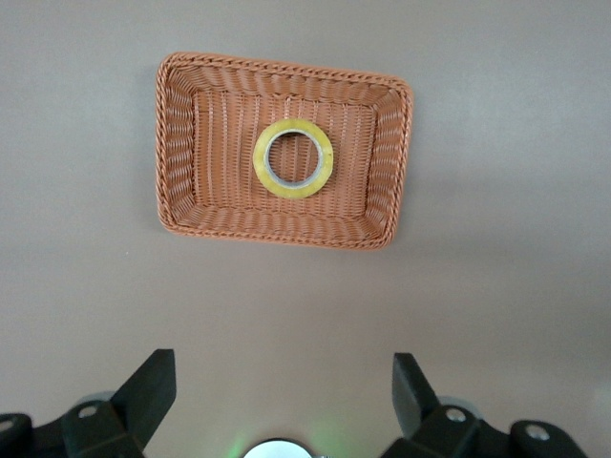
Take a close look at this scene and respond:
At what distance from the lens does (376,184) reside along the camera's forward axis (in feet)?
1.880

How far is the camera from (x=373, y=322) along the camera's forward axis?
648mm

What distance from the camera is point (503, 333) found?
2.192 feet

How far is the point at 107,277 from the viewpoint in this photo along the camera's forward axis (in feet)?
1.971

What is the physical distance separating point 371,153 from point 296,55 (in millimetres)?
182

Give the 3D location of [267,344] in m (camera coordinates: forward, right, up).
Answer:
(0.646, -0.071, -0.195)

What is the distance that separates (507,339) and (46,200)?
0.814 metres

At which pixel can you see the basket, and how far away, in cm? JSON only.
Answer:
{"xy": [177, 143], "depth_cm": 53.0}

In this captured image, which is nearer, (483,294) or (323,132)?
(323,132)

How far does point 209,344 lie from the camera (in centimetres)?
64.0

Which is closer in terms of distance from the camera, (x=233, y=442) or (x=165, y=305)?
(x=165, y=305)

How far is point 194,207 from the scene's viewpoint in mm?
574

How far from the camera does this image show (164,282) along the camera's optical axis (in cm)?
60.9

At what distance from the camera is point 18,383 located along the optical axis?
635mm

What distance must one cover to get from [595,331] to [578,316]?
50 millimetres

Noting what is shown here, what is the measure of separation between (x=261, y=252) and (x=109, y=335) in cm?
29.8

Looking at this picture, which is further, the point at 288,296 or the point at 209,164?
the point at 288,296

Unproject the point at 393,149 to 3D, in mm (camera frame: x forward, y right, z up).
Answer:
(538, 124, 122)
